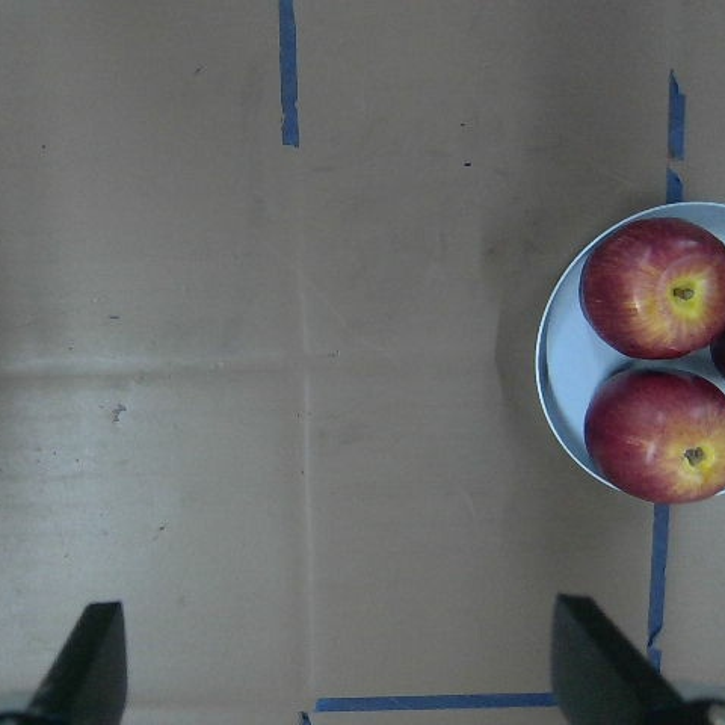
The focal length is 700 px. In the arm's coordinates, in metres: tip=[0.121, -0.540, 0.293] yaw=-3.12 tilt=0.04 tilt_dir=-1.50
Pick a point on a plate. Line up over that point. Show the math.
Plate: at (559, 379)
Where the gripper would land: (306, 424)
Error right in the image ≈ 0.159 m
Error up in the image ≈ 0.026 m
Image right, in the arm's axes = (cos(yaw), sin(yaw)) = (cos(-3.12), sin(-3.12)) = (-1.000, -0.022)
Image up, in the arm's axes = (-sin(yaw), cos(yaw)) = (0.022, -1.000)
Move = error right × image right + error up × image up = 0.159 × (-1.000, -0.022) + 0.026 × (0.022, -1.000) = (-0.158, -0.029) m
Target = tip + move = (0.121, -0.540) + (-0.158, -0.029) = (-0.037, -0.569) m
Length of the move = √((-0.158)² + (-0.029)²) = 0.161 m
Lined up before the move (within 0.02 m)? 0.161 ≥ 0.02, so no
